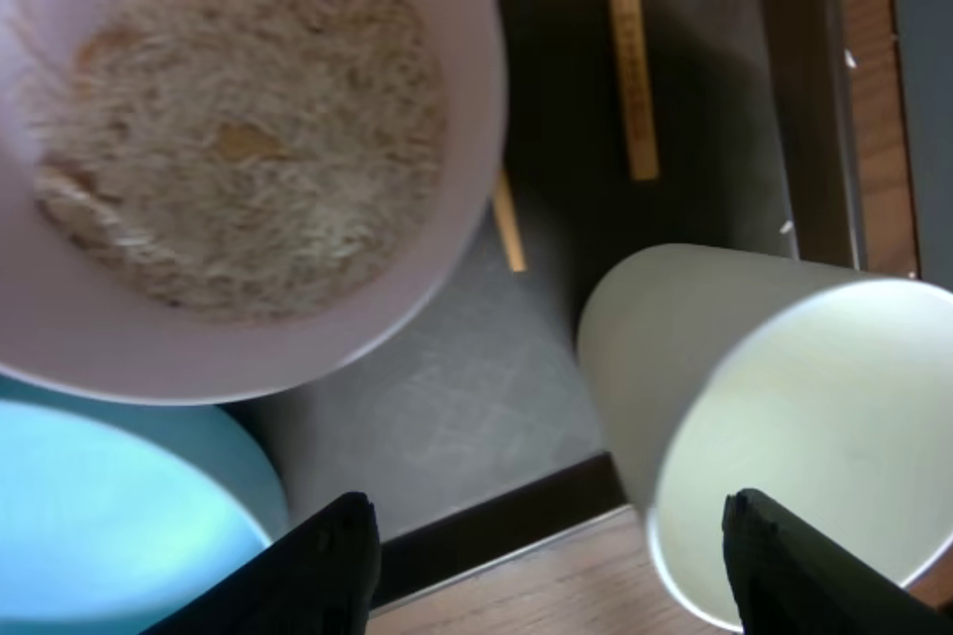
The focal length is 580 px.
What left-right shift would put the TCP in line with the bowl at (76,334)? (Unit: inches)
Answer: left by 3.7
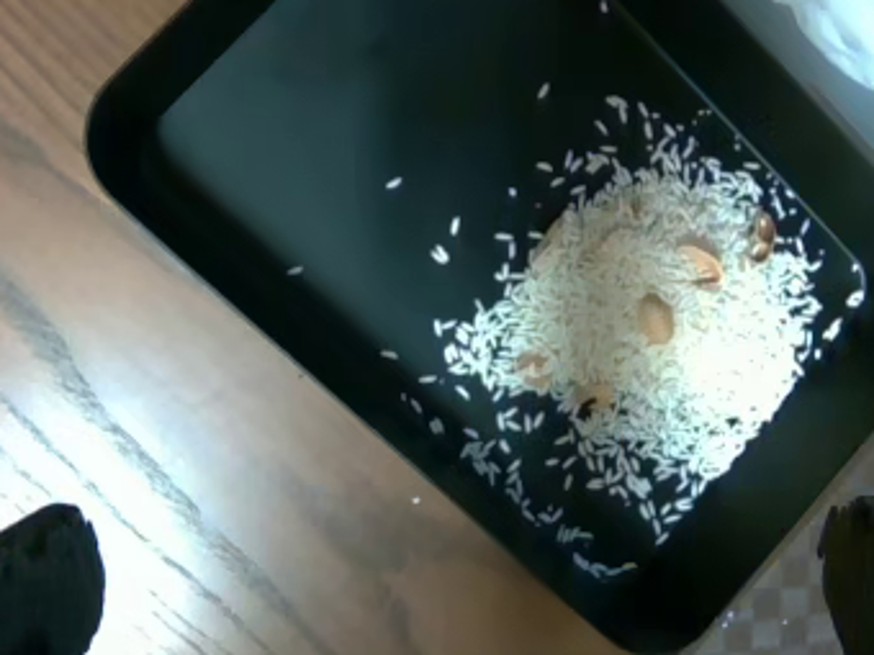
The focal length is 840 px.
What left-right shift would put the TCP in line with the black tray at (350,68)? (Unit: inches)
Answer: left by 1.5
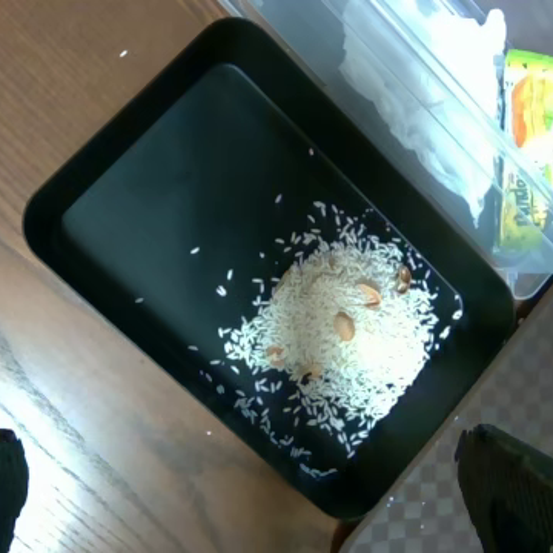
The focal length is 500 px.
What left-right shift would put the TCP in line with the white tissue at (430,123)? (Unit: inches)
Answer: right by 4.7
